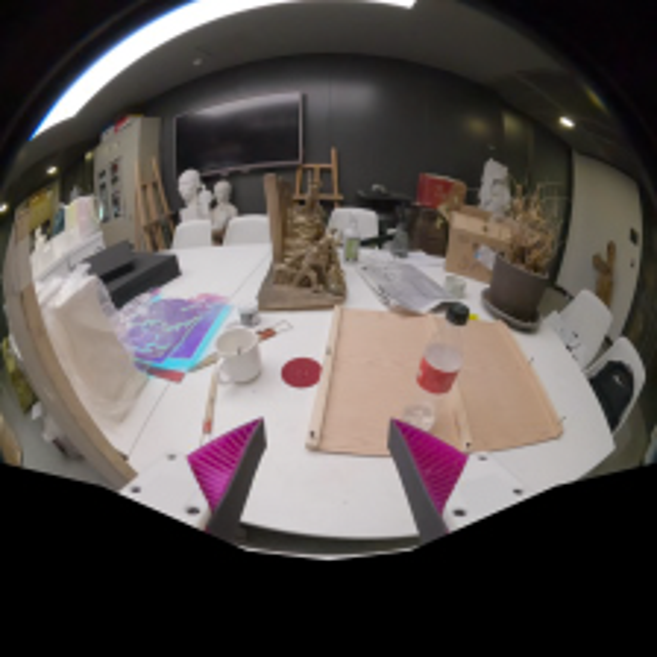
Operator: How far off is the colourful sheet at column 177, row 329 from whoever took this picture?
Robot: 0.591 meters
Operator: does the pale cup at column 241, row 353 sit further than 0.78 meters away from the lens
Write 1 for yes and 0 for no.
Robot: 0
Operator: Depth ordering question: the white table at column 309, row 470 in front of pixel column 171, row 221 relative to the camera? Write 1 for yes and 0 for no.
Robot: 1
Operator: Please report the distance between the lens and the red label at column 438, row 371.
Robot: 0.310 meters
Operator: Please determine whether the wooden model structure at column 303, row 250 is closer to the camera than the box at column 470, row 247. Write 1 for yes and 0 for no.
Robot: 1
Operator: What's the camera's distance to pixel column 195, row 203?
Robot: 2.127 meters
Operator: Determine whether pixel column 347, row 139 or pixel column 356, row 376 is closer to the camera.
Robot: pixel column 356, row 376
